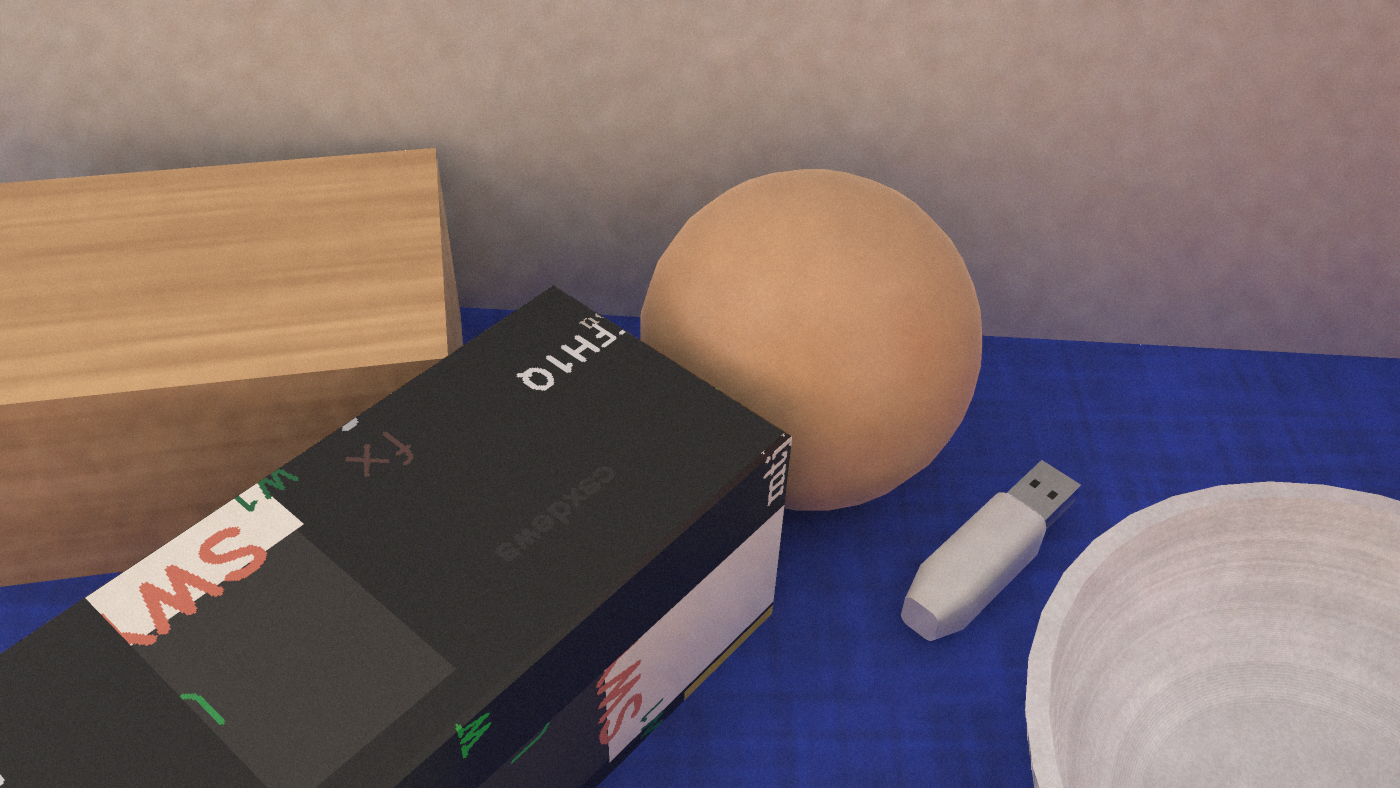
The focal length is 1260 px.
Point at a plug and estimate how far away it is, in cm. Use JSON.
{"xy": [986, 553], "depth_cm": 20.2}
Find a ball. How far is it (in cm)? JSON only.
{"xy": [825, 325], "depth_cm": 18.2}
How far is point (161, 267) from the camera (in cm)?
20.1
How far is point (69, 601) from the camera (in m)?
0.20
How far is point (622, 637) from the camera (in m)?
0.16
